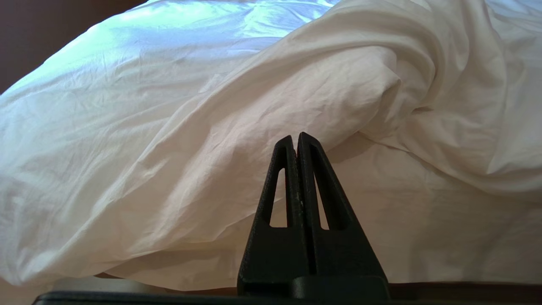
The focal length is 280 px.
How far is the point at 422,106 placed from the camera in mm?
375

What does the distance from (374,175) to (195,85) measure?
29.8 centimetres

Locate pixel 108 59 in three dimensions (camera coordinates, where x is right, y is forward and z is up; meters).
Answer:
(-0.286, 0.493, 0.172)

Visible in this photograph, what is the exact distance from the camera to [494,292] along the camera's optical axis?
491 mm

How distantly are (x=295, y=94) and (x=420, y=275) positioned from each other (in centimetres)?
43.8

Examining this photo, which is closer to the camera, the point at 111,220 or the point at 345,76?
the point at 345,76

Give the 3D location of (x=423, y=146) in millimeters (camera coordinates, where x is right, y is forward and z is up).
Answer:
(211, 380, 13)

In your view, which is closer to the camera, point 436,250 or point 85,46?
point 436,250

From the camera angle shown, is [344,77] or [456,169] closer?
[344,77]

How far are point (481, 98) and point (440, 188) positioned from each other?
12.9 cm

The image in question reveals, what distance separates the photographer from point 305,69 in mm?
245

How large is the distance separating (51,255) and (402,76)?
0.436 meters

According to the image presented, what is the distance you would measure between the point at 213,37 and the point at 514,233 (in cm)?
64.4

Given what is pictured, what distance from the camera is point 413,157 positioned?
0.396 meters

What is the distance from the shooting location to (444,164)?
0.374 metres

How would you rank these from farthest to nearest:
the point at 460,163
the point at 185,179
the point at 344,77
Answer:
the point at 460,163 → the point at 185,179 → the point at 344,77

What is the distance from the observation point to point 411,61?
286 millimetres

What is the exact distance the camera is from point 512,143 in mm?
344

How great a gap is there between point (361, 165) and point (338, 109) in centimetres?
18.9

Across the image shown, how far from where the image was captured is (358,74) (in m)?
0.230

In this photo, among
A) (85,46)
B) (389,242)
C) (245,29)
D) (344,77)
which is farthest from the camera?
(245,29)

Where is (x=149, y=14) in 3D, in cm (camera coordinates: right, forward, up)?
(-32.1, 74.0, 37.8)

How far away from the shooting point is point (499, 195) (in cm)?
39.2
